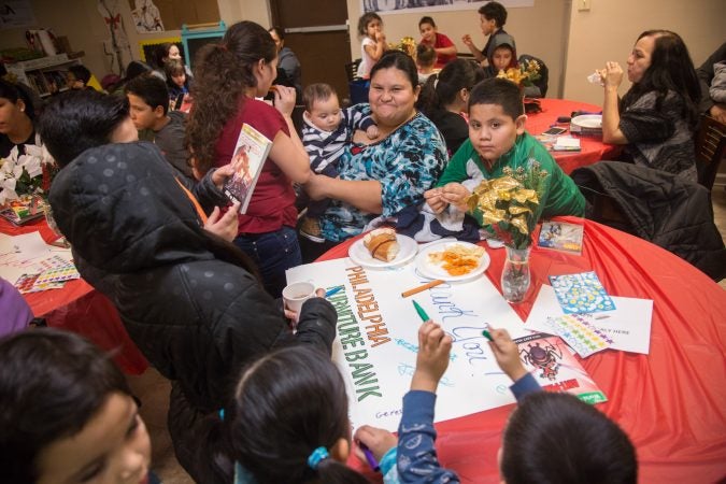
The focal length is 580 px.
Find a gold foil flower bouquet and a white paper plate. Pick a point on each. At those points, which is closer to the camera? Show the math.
Gold foil flower bouquet: at (511, 203), depth ≈ 158.5 cm
White paper plate: at (440, 270), depth ≈ 183.8 cm
Compare the depths: 158.5 < 183.8
Closer: gold foil flower bouquet
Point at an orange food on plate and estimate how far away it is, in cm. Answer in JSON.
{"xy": [457, 259], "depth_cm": 188.0}
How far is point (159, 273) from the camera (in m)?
1.29
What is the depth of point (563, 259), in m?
1.88
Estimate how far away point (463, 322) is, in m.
1.62
